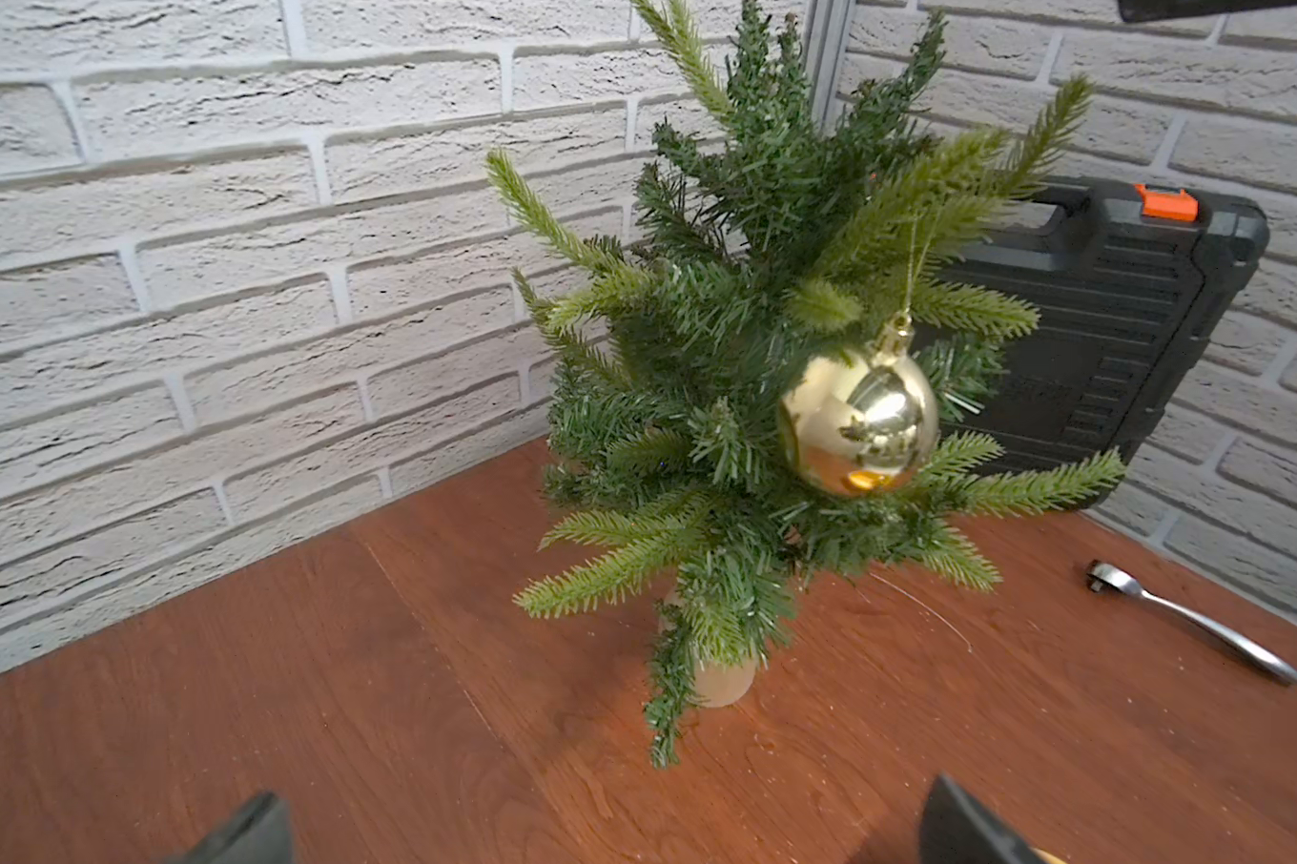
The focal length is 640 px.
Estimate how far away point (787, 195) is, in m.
0.292
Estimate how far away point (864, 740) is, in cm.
44.8
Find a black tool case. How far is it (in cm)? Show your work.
Pixel: (1094, 330)
Edges: (1103, 179), (1125, 459)
Size in pixels = √((1125 − 1103)² + (459 − 179)²) = 281 px
Actual size ≈ 25.1 cm
Distance = focal length × actual size / size in pixels = 640 × 25.1 / 281 = 57.2 cm
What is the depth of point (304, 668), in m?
0.469
